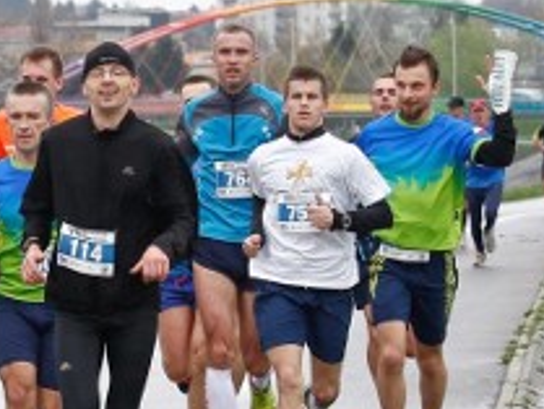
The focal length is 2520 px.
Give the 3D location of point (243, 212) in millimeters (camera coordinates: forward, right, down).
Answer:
(12490, -142, 39)

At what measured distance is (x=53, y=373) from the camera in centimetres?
1169

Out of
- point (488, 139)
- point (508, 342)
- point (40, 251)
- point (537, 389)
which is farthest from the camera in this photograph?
point (508, 342)

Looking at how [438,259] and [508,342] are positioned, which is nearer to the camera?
[438,259]

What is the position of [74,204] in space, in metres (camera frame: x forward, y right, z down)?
(10.54, -0.83, 0.00)

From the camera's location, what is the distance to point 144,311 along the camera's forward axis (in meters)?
10.6

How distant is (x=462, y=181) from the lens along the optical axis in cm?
1276

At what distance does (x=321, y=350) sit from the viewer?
1205 centimetres

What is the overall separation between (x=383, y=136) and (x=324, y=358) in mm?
1321

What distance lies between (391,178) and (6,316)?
7.39 feet

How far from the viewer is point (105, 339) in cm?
1059

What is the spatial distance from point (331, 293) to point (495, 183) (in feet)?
58.7

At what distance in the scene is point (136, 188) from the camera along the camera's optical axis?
10.5 meters

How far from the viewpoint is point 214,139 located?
1275 cm

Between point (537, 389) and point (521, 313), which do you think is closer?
point (537, 389)

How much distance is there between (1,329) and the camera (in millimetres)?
11534

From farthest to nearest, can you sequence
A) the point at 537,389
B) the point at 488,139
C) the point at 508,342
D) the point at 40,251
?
the point at 508,342 → the point at 537,389 → the point at 488,139 → the point at 40,251

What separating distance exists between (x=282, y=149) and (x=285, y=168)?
0.31ft

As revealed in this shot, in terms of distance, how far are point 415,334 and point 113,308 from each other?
288 centimetres

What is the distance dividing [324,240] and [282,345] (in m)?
0.54

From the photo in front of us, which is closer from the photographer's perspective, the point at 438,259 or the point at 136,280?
the point at 136,280

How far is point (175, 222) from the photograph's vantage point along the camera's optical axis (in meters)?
10.5

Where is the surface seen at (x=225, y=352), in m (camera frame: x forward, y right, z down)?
(12.42, -0.23, 0.73)
